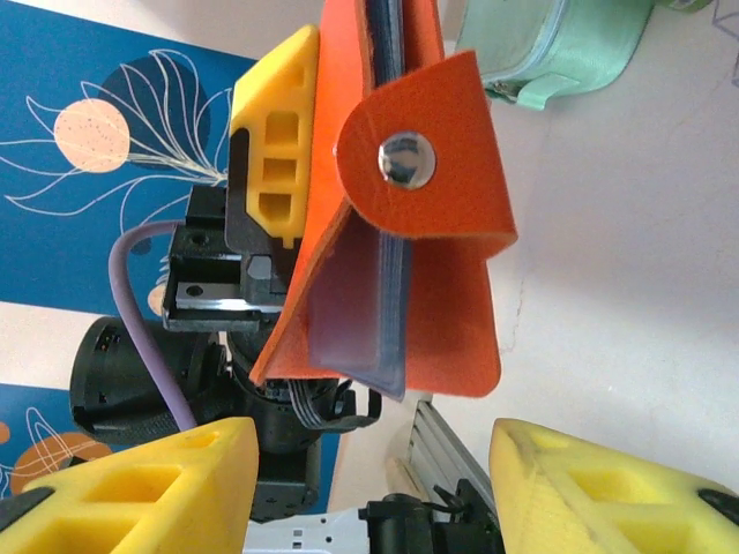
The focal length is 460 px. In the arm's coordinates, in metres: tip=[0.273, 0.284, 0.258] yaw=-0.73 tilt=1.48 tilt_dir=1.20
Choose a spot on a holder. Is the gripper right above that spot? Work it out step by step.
Holder: at (433, 174)
Going straight down, the gripper lands: right of the image
Offset right in the image ~ 0.046 m (as if seen from straight overhead; perspective puts the point's pixel left of the landing spot)
Offset up in the image ~ 0.030 m
Image right, in the arm's axes = (cos(yaw), sin(yaw)) = (cos(-0.73), sin(-0.73)) = (0.745, -0.667)
Image up, in the arm's axes = (-sin(yaw), cos(yaw)) = (0.667, 0.745)
Move = offset right * image right + offset up * image up = 0.046 * (0.745, -0.667) + 0.030 * (0.667, 0.745) = (0.054, -0.008) m
Target = tip + move = (0.273, 0.284) + (0.054, -0.008) = (0.327, 0.276) m
Distance to move = sqrt(0.054**2 + (-0.008)**2) = 0.055 m
Lined up (within 0.02 m)? 0.055 >= 0.02, so no
